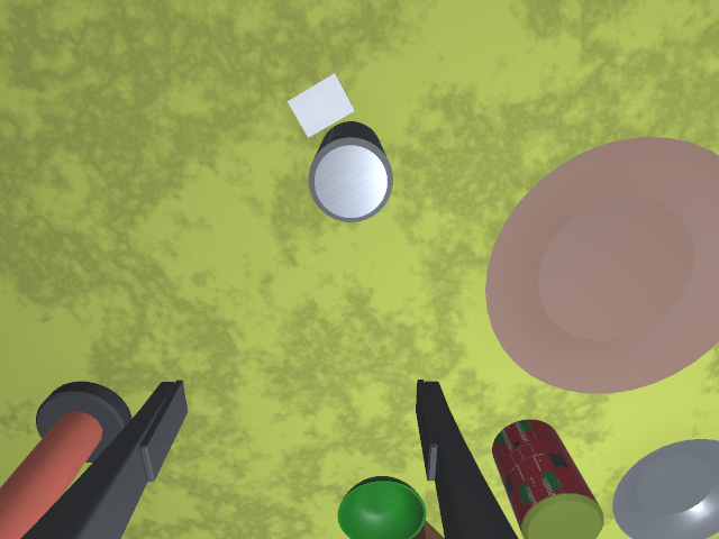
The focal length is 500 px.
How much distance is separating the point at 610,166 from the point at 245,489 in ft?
1.65

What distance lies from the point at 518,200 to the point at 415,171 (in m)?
0.10

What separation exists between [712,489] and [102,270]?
701mm

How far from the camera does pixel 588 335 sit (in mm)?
494

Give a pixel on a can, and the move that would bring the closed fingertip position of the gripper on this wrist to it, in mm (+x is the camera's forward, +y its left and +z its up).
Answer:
(351, 173), offset (144, -14, 99)

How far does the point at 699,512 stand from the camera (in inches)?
22.69

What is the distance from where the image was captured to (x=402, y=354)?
1.652ft

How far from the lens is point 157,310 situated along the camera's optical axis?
482 millimetres

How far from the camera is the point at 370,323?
491 millimetres

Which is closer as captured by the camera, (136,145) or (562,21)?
(562,21)

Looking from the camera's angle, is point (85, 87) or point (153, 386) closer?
point (85, 87)

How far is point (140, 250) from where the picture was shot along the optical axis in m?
0.46

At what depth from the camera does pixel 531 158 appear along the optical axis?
17.12 inches

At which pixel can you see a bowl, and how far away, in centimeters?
[381, 510], 57.2 centimeters

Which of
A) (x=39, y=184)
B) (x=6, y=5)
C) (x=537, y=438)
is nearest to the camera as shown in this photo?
(x=6, y=5)

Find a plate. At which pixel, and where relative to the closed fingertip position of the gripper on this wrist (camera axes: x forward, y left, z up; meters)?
(611, 267), offset (0.309, -0.257, 0.042)

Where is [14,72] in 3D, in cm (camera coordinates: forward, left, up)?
(40.3, 28.1, 16.0)

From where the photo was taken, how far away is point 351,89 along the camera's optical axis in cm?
41.2

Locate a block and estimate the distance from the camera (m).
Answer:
(321, 106), 0.401 m

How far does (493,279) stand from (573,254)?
8.0 centimetres

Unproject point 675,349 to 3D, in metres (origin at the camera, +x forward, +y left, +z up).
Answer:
(0.491, -0.313, -0.080)
